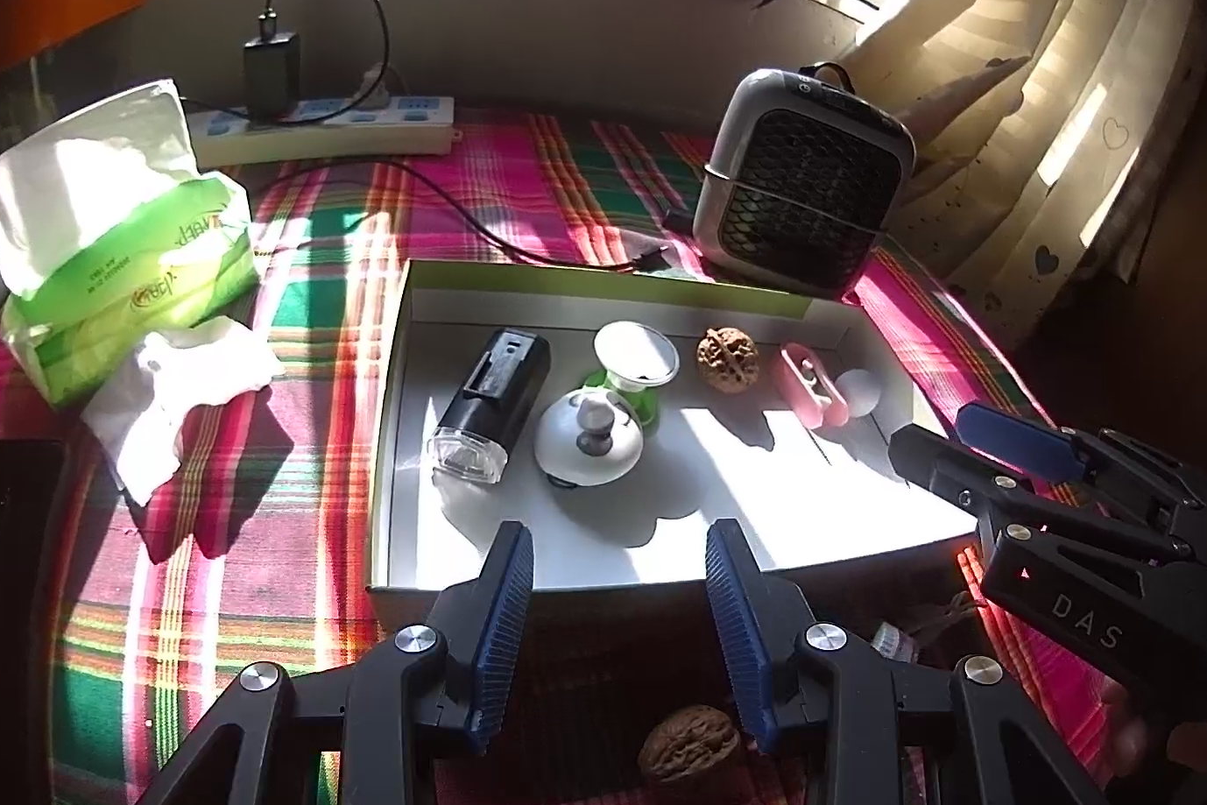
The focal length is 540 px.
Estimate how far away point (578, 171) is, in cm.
39.1
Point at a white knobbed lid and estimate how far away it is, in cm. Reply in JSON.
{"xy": [589, 437], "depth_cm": 18.9}
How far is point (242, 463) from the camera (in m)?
0.165
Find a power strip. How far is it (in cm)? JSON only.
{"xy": [329, 130], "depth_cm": 31.8}
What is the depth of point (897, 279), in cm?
41.4
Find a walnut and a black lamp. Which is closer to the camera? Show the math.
Walnut: at (728, 360), depth ~ 23.6 cm
Black lamp: at (491, 406), depth ~ 18.6 cm
Compare the depths: 18.6 < 23.6
Closer to the camera: black lamp
